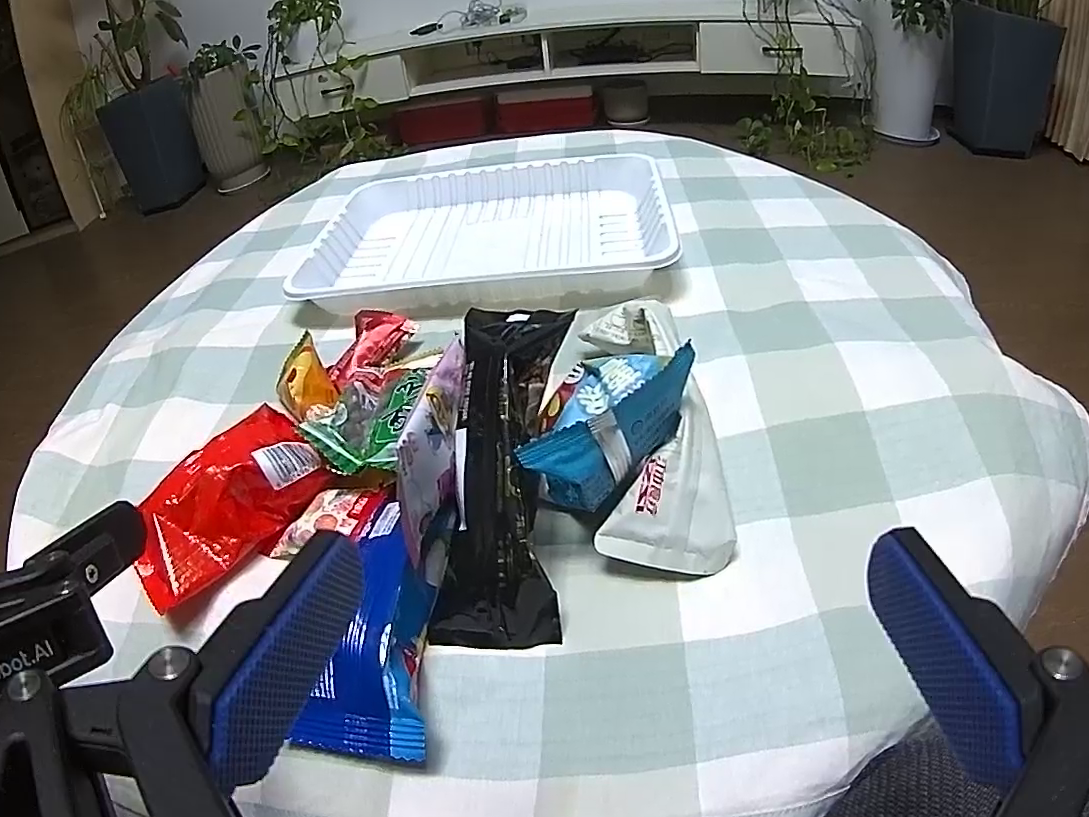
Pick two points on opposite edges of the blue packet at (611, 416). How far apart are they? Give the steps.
Physical size ≈ 3.9 cm
Edges: (579, 383), (648, 455)
Size in pixels = √((648 - 579)² + (455 - 383)²) = 100 px
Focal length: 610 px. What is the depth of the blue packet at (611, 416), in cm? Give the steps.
Distance = focal length · physical size / size in pixels = 610 · 3.9 / 100 = 23.8 cm
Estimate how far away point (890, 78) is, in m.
1.777
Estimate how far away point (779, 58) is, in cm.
175.5
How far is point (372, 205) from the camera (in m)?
0.524
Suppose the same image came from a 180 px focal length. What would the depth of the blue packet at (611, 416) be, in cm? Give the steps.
Distance = focal length · physical size / size in pixels = 180 · 3.9 / 100 = 7.0 cm
